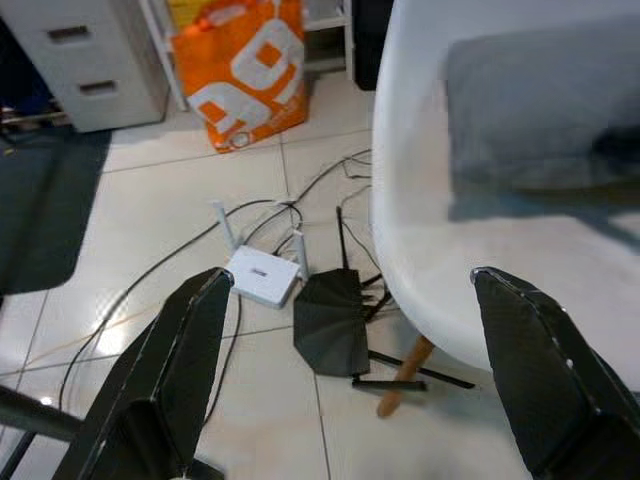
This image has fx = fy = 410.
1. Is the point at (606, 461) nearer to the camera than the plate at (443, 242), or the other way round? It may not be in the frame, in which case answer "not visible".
not visible
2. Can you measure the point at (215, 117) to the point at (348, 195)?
approx. 383 millimetres
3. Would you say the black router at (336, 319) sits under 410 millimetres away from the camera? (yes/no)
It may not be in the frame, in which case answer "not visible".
no
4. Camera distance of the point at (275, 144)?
approx. 1105 millimetres
